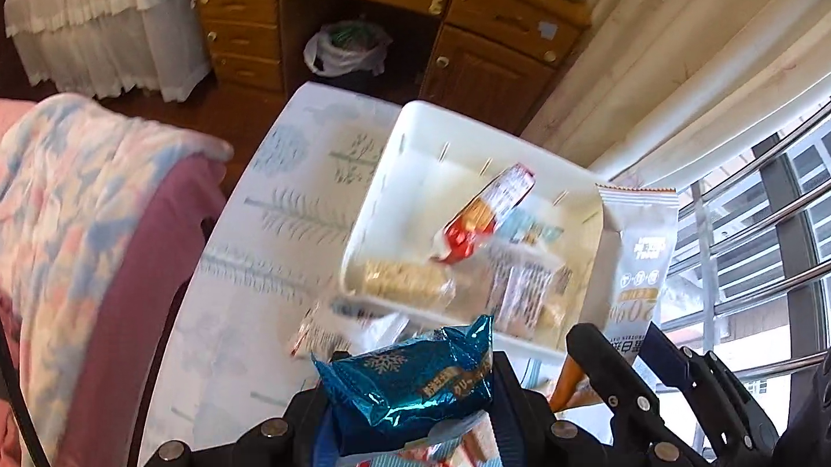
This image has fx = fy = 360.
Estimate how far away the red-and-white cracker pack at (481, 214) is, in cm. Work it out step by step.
Physical size: about 4.4 cm
Endpoints: (469, 202), (496, 230)
Apparent size = sqrt((496 - 469)^2 + (230 - 202)^2) = 39 px
Depth = focal length * physical size / apparent size = 360 * 4.4 / 39 = 40.6 cm
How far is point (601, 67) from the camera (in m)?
0.560
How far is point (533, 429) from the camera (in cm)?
7.5
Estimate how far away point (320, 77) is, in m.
1.169
